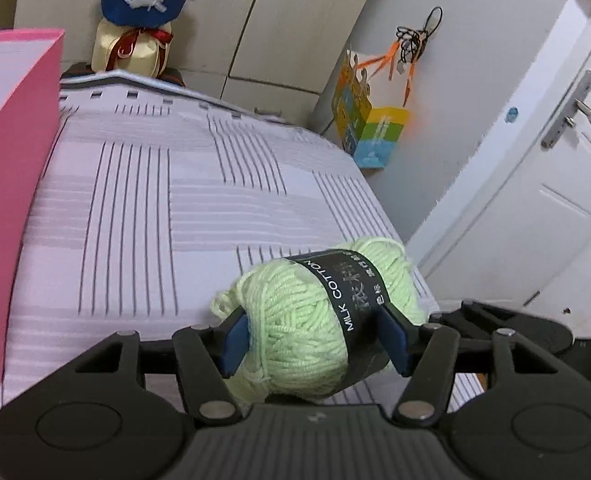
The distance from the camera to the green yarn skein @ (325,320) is 5.4 in.
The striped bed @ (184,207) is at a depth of 11.6 in.
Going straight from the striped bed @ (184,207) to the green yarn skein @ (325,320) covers 8.1 in.
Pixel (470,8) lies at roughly 22.4 in from the camera.
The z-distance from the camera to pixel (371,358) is 5.9 in.
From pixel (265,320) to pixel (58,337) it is 5.9 in.
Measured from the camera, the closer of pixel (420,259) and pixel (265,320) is pixel (265,320).
